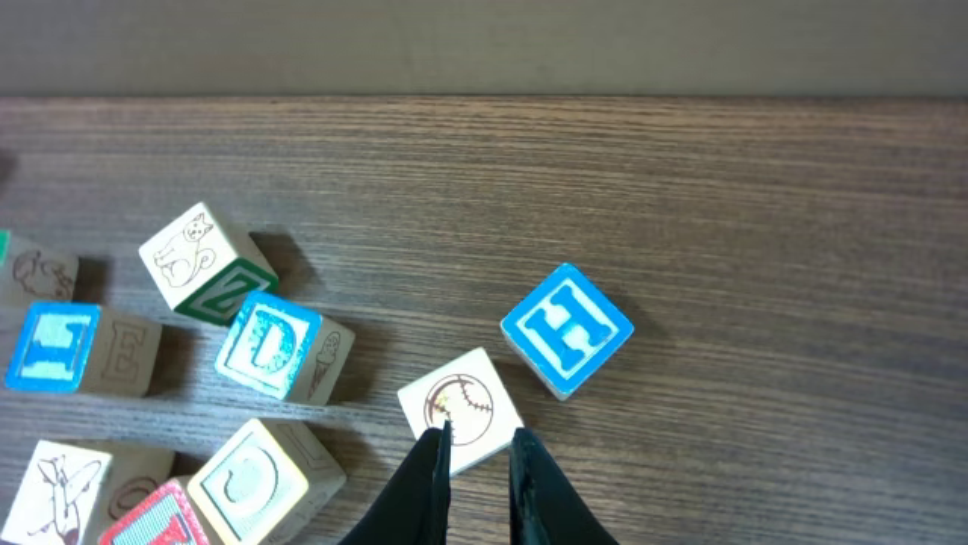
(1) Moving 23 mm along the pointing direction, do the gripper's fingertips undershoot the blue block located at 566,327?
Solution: yes
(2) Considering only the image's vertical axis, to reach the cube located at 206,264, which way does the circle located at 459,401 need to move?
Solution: up
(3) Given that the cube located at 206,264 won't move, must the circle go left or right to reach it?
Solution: left
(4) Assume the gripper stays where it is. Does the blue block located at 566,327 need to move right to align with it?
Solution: no
